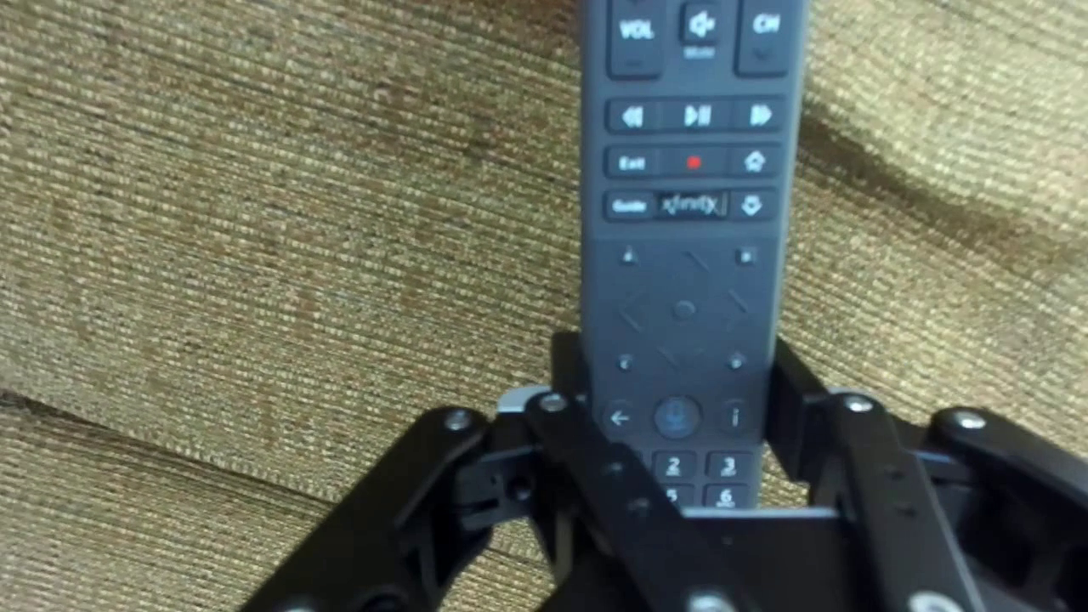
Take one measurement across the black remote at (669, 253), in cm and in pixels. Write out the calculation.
True size: about 4.5 cm
Edge pixels: (581, 253), (783, 254)
Size in pixels = sqrt((783 - 581)^2 + (254 - 253)^2) = 202 px
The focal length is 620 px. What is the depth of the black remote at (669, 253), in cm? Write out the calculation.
Distance = focal length * true size / size in pixels = 620 * 4.5 / 202 = 13.8 cm
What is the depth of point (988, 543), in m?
0.12
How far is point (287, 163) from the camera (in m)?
0.18
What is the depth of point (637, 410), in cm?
15.2
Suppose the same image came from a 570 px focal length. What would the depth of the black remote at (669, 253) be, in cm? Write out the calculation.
Distance = focal length * true size / size in pixels = 570 * 4.5 / 202 = 12.7 cm
